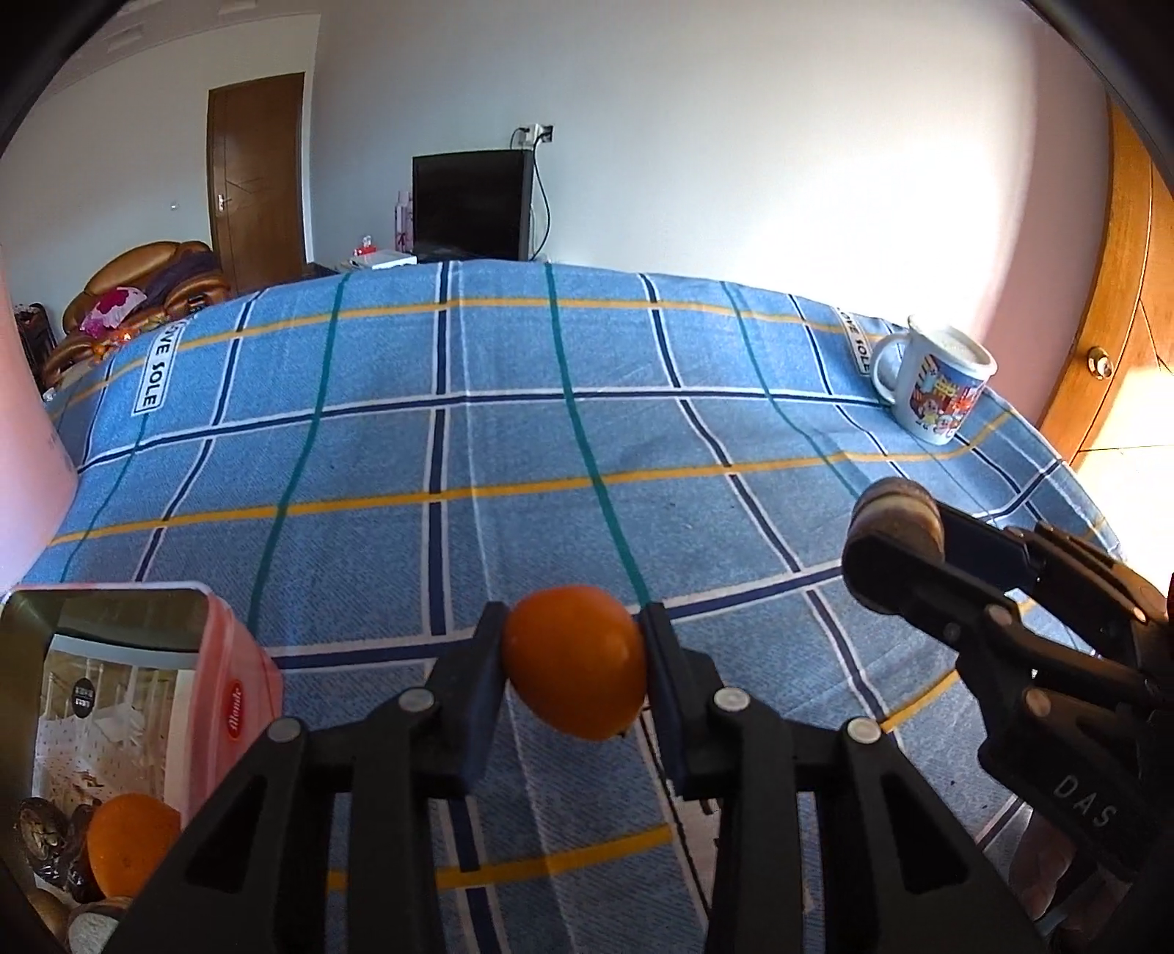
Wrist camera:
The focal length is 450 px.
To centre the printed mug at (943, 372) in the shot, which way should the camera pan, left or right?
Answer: Right.
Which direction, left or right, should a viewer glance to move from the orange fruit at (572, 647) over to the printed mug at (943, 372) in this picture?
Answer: Right.
